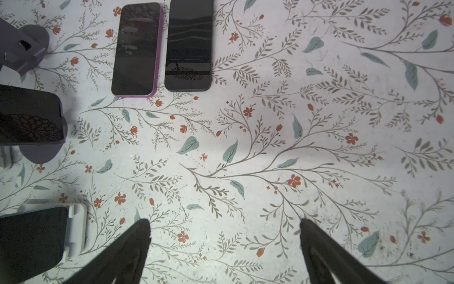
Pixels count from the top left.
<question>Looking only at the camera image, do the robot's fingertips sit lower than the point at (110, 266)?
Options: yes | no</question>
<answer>no</answer>
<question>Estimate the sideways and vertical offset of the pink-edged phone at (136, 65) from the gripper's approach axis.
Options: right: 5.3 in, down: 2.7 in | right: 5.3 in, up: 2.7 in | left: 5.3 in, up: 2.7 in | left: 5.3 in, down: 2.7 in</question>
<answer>left: 5.3 in, up: 2.7 in</answer>
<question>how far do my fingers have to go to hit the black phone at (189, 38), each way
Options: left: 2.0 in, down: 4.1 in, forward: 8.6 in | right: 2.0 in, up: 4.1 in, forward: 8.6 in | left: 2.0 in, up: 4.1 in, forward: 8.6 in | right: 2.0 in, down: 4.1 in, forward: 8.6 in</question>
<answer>left: 2.0 in, up: 4.1 in, forward: 8.6 in</answer>
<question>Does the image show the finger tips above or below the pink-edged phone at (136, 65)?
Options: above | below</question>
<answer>below</answer>
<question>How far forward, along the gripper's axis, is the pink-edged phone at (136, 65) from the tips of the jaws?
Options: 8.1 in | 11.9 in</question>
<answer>8.1 in</answer>
